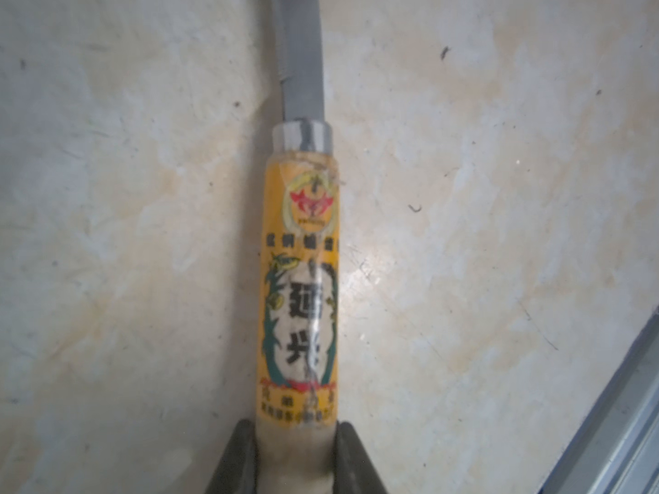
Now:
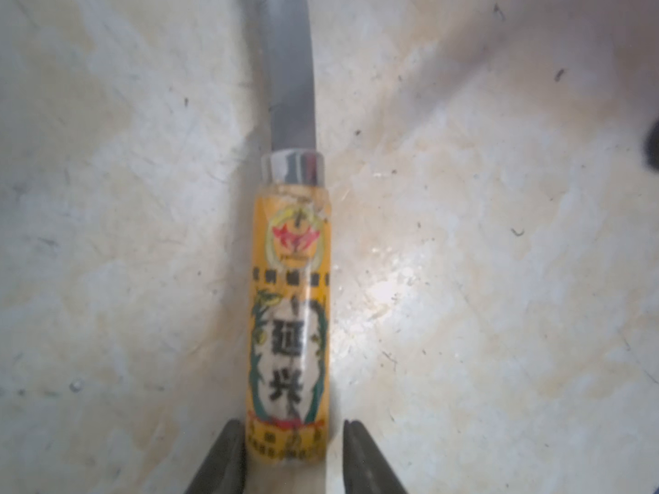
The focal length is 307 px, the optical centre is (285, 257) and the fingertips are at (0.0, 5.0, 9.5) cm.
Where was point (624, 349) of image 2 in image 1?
[525, 319]
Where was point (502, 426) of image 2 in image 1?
[414, 405]
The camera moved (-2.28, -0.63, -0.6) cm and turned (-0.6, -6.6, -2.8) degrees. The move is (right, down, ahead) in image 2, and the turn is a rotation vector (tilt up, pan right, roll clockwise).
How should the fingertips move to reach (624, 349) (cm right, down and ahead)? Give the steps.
Match in image 1: (525, 319)
Lens distortion: small
Without the rotation = (525, 319) rotated by (0.6, 6.6, 2.8) degrees = (583, 336)
Parallax in x = 583 - 624 = -41 px
Pixels from centre = 583 - 285 = 298 px
Depth = (focal length * move right - pixels from centre * move ahead) / parallax = (307 * (-2.28) - 298 * (-0.6)) / (-41) = (-699.96 - (-178.8)) / (-41) = -521.16 / (-41) = 12.7 cm
Right of the camera ≈ 14.1 cm
Down from the camera ≈ 3.5 cm
From the fingertips = (right, down, depth) - fingertips = (14.1, 3.5, 12.7) - (0.0, 5.0, 9.5) = (14.1, -1.5, 3.2) cm
Is that point where the fingertips would close? no
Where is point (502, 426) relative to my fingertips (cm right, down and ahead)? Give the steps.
Match in image 1: (414, 405)
Lens distortion: small
Without the rotation = (414, 405) rotated by (0.6, 6.6, 2.8) degrees = (449, 417)
Parallax in x = 449 - 502 = -53 px
Pixels from centre = 449 - 285 = 164 px
Depth = (focal length * move right - pixels from centre * move ahead) / parallax = (307 * (-2.28) - 164 * (-0.6)) / (-53) = (-699.96 - (-98.4)) / (-53) = -601.56 / (-53) = 11.4 cm
Right of the camera ≈ 8.1 cm
Down from the camera ≈ 5.9 cm
From the fingertips = (right, down, depth) - fingertips = (8.1, 5.9, 11.4) - (0.0, 5.0, 9.5) = (8.1, 0.9, 1.9) cm
Is that point where the fingertips would close? no
